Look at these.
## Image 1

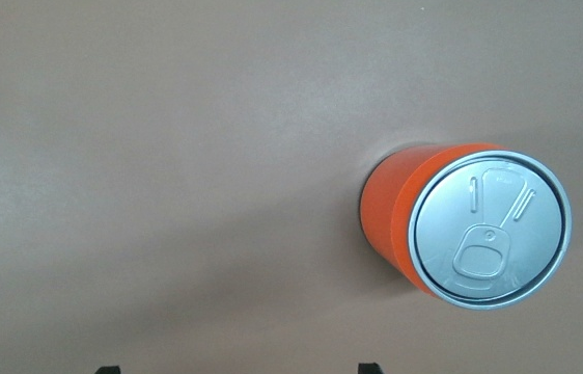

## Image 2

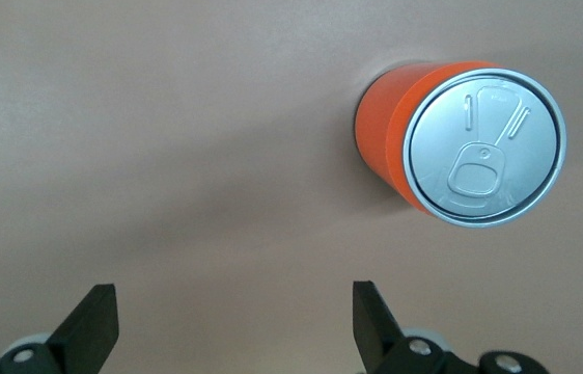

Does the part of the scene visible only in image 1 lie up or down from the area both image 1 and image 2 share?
up

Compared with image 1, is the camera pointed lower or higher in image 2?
lower

